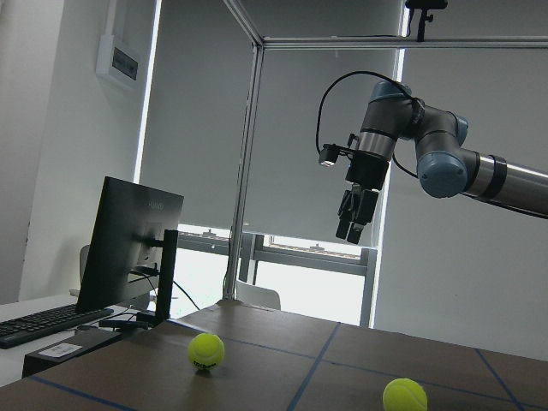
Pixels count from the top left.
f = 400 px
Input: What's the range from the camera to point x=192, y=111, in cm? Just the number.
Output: 281.4
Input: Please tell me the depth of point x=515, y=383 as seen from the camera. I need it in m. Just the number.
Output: 0.892
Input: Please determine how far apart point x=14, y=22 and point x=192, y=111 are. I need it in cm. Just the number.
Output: 111.5
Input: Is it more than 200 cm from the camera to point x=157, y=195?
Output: nope
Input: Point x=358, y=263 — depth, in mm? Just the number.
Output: 2652
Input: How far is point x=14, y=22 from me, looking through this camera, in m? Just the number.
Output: 2.109
